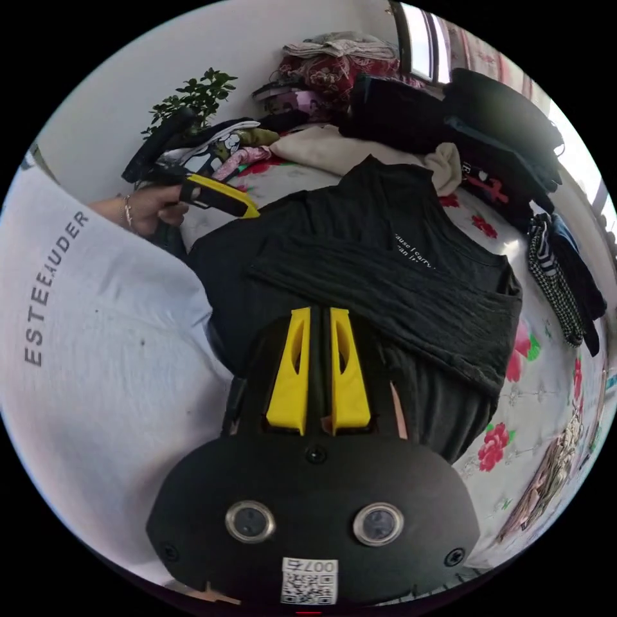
Q: Distance of pixel 195,240 from the lens? In mm, please. A rough figure will do. Just the number.
A: 347
Q: I need the actual distance from pixel 211,168 to pixel 357,186, not the on-screen one. In mm, please. A rough figure will do. Just the number.
A: 409
Q: What's the camera depth reading for pixel 357,186? In mm, please. A rough figure will do. Just the number.
A: 320
Q: Report the depth value at pixel 415,315. In mm, please. A rough figure will do. Just the number.
A: 223
Q: Which is nearer to us in this shot, pixel 250,246 or pixel 211,168?
A: pixel 250,246
Q: So how far away from us is pixel 313,225 in this picture? In mm, please. A rough figure will do. Just the number.
A: 302
